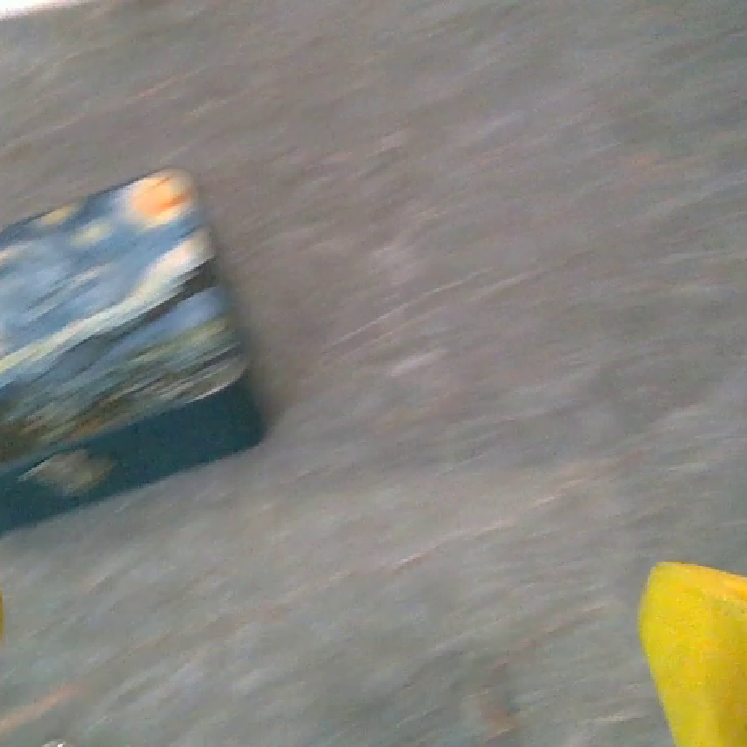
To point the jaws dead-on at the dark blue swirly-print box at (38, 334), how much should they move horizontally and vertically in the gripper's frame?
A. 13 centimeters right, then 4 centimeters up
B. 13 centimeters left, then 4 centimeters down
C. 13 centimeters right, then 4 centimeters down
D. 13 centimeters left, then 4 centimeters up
B. 13 centimeters left, then 4 centimeters down
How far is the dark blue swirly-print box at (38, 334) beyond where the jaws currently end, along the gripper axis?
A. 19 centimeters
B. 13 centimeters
A. 19 centimeters
